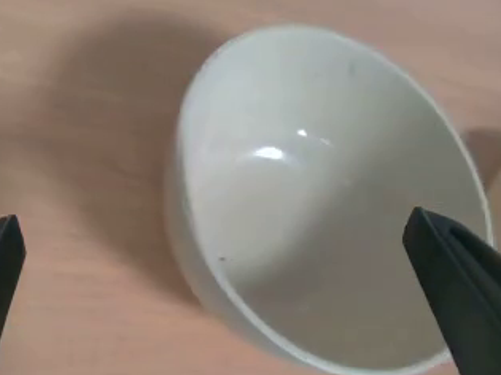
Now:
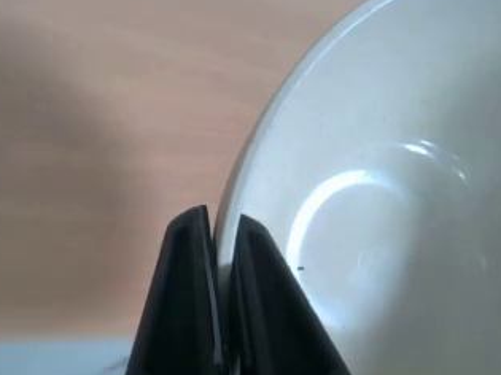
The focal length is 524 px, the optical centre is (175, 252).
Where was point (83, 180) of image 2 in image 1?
[149, 241]
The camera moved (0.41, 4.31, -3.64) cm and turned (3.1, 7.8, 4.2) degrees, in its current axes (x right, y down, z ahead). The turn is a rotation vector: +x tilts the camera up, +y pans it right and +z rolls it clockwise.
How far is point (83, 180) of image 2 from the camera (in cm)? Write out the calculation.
In image 1: (149, 241)
Lens distortion: small
Without the rotation = (149, 241) rotated by (-3.1, -7.8, -4.2) degrees = (77, 274)
Parallax in y = 274 − 180 = 94 px
Pixels from centre = 274 − 252 = 22 px
Depth = (focal length × move down − pixels from centre × move ahead) / parallax = (524 × 4.31 − 22 × (-3.64)) / 94 = (2258.44 − (-80.08)) / 94 = 2338.52 / 94 = 24.9 cm
